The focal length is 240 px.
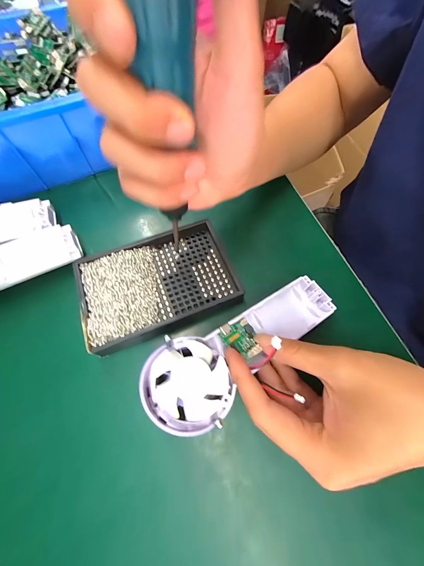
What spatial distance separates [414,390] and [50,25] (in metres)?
0.51

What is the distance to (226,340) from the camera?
19.0cm

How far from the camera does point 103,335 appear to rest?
197 millimetres

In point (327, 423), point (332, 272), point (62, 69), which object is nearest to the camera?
point (327, 423)

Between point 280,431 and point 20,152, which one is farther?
point 20,152

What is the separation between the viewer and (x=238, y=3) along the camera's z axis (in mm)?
101

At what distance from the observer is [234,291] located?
0.22 m

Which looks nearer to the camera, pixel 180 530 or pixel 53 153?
pixel 53 153

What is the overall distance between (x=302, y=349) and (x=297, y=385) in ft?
0.15

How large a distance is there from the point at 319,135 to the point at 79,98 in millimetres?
248

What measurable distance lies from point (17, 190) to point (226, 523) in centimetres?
57.1

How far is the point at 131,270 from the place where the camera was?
0.728 feet

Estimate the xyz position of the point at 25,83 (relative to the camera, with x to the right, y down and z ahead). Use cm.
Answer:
(-22.1, -23.7, 28.2)

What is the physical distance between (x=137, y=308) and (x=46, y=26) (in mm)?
363

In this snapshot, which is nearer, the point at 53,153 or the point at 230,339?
the point at 230,339

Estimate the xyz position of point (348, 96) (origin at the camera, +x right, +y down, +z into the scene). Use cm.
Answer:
(15.0, -20.5, 26.1)

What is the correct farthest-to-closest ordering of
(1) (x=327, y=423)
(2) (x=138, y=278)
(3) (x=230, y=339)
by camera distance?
(2) (x=138, y=278) > (3) (x=230, y=339) > (1) (x=327, y=423)

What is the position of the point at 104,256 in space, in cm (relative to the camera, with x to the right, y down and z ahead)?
(-10.2, -2.5, 22.5)

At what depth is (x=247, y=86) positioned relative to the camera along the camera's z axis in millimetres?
123

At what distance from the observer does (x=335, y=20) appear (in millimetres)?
931

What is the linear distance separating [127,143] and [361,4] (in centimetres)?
26.2

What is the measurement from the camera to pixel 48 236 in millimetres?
227

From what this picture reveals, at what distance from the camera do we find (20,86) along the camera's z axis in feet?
0.93
